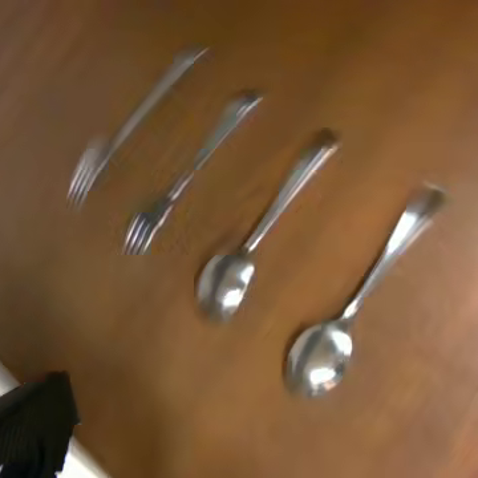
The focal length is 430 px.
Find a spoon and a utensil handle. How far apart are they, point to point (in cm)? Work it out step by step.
Spoon: pixel (230, 270), depth ≈ 35.4 cm
Utensil handle: pixel (324, 146), depth ≈ 35.7 cm
Offset across the image ≈ 12.8 cm
Depth offset = 35.7 - 35.4 = 0.3 cm
Straight-line distance = √(offset across the image² + depth offset²) = √(12.8² + 0.3²) = 12.8 cm
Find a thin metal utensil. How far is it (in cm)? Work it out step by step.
Position in the image: (100, 150)
Opposite edges: (68, 195), (185, 50)
Span in pixels = √((185 - 68)² + (195 - 50)²) = 186 px
Actual span ≈ 17.6 cm
Distance = focal length × actual span / span in pixels = 430 × 17.6 / 186 = 40.7 cm
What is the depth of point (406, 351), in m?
0.312
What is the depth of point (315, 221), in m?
0.347
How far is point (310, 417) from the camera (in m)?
0.318
